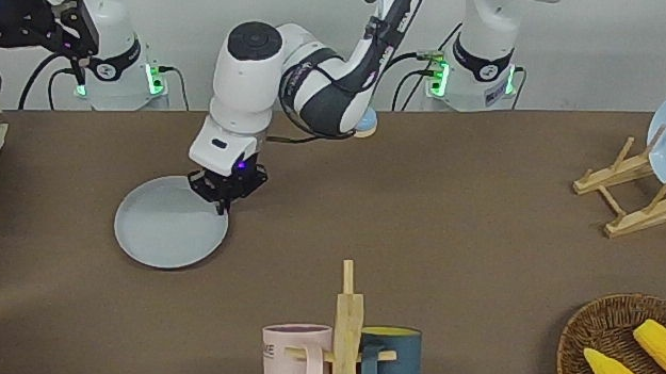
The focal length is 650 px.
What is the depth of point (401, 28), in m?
0.862
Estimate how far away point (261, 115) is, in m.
0.893
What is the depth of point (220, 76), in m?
0.851
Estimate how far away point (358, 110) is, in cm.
88.6
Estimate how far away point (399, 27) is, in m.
0.852
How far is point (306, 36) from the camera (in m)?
0.900
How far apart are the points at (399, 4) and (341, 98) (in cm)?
13.8
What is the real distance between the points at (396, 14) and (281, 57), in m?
0.158
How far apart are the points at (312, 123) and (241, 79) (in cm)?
11.6
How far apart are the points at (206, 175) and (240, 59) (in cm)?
23.9
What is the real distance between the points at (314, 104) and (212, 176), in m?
0.227
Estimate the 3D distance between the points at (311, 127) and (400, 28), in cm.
17.3
